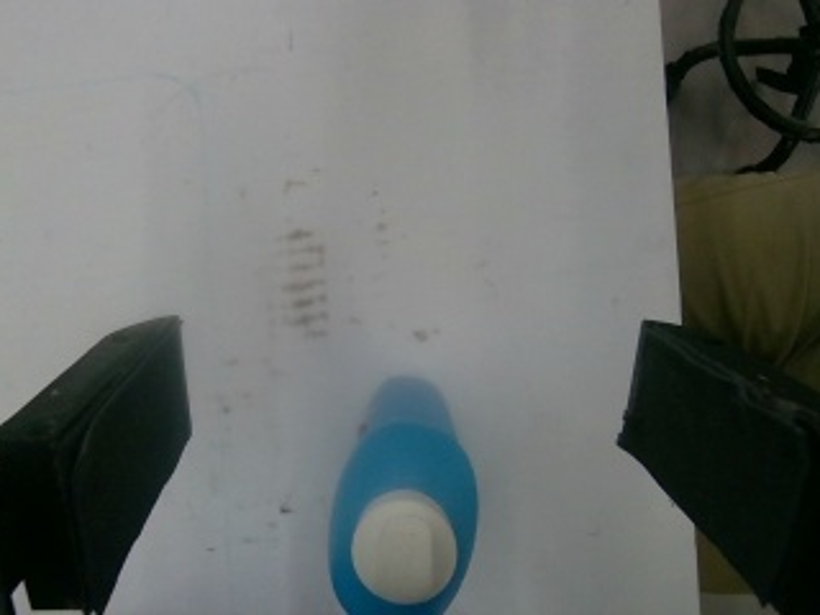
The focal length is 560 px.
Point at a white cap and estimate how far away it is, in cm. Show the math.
Location: (406, 539)
Opposite edges: (352, 547), (454, 547)
Apparent size = 454 − 352 = 102 px
Actual size ≈ 3.2 cm
Depth = focal length × actual size / apparent size = 560 × 3.2 / 102 = 17.6 cm
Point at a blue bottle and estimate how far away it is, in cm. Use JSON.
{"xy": [406, 506], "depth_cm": 17.2}
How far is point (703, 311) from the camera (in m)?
0.48
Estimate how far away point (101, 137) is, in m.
0.38
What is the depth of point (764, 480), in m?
0.07
